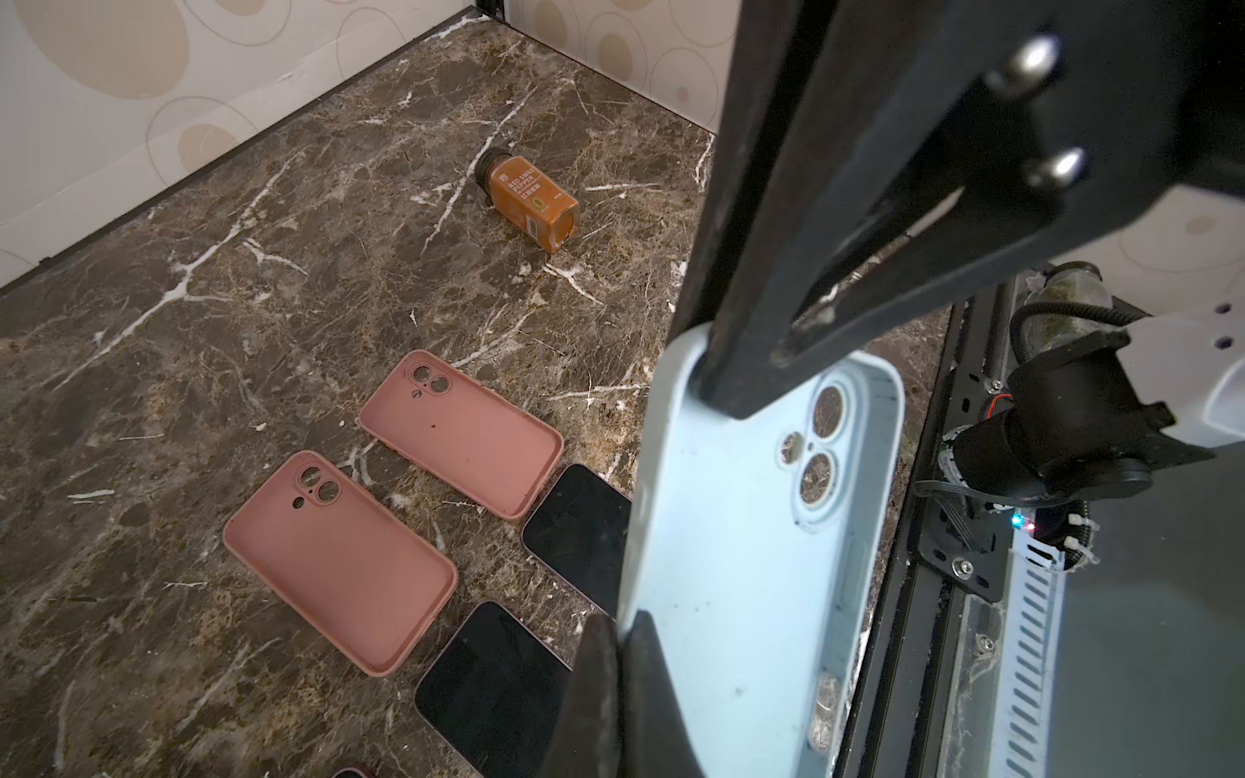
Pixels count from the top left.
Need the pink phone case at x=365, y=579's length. 15.1cm.
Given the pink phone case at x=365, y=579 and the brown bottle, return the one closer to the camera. The pink phone case.
